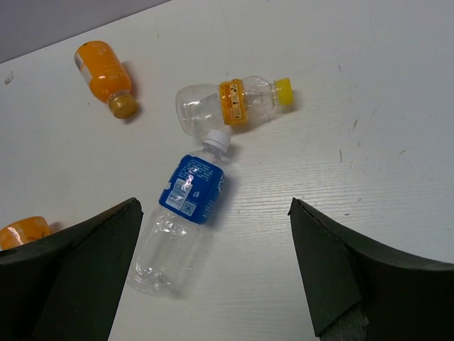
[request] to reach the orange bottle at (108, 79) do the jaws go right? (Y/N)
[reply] N
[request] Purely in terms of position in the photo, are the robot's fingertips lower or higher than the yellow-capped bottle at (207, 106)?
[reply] lower
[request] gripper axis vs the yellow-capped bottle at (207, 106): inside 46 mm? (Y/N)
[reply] N
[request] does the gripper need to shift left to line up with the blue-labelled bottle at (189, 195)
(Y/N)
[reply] Y
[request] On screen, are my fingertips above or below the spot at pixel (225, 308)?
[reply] above
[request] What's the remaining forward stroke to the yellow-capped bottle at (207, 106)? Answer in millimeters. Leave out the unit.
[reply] 216
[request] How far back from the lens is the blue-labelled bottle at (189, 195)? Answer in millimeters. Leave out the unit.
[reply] 320
